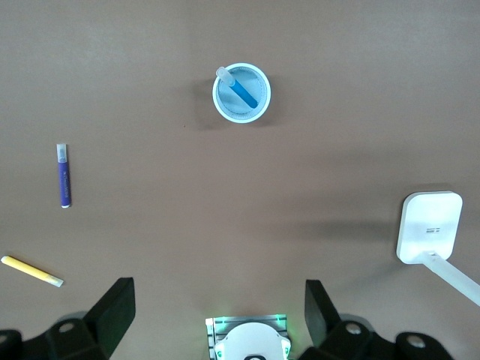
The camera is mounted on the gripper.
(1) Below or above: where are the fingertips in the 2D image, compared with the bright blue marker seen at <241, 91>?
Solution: In the 2D image, the fingertips are below the bright blue marker seen at <241, 91>.
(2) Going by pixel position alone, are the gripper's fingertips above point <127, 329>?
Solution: Yes.
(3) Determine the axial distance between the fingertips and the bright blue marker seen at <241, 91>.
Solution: 0.339m along the approach axis.
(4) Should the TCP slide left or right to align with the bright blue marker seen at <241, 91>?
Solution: right
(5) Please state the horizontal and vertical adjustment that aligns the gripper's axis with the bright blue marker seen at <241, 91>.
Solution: Move the gripper 0.014m right and 0.171m up.
